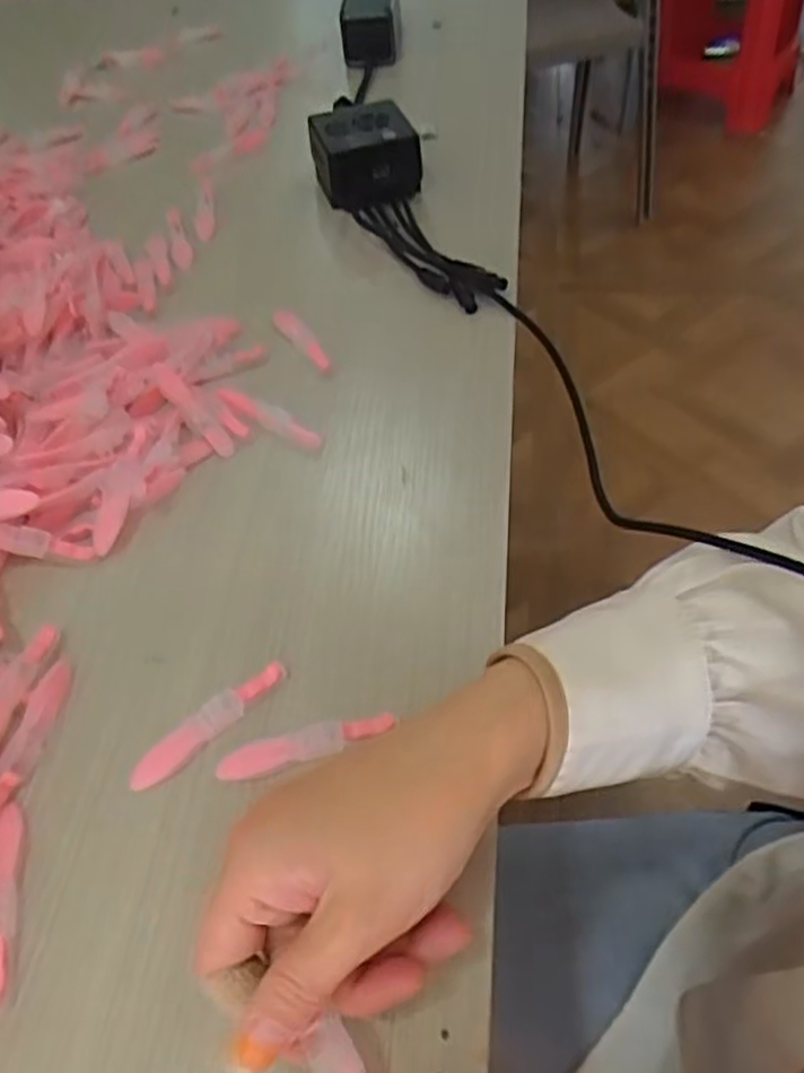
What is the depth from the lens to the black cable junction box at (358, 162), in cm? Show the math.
Edges: (313, 164), (420, 141)
True size across the view ~ 8.7 cm
Apparent size = sqrt((420 - 313)**2 + (164 - 141)**2) = 109 px
Focal length ~ 810 px
Depth = focal length * true size / apparent size = 810 * 8.7 / 109 = 64.7 cm
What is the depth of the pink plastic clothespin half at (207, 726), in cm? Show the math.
Edges: (129, 788), (279, 663)
True size across the view ~ 8.6 cm
Apparent size = sqrt((279 - 129)**2 + (788 - 663)**2) = 195 px
Depth = focal length * true size / apparent size = 810 * 8.6 / 195 = 35.7 cm
